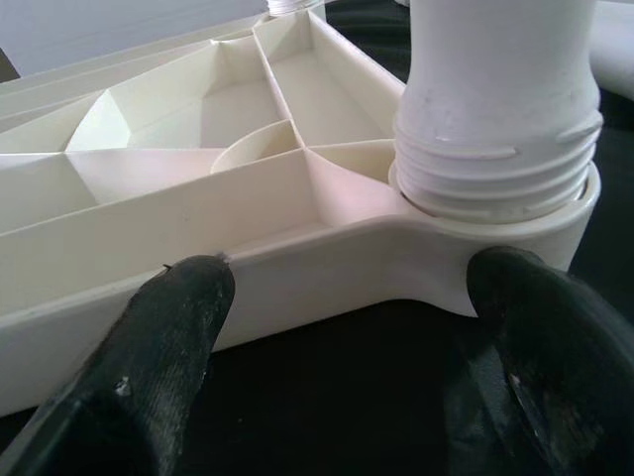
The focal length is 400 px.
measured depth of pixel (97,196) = 177mm
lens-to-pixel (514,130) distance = 77mm
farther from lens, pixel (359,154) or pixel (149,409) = pixel (359,154)
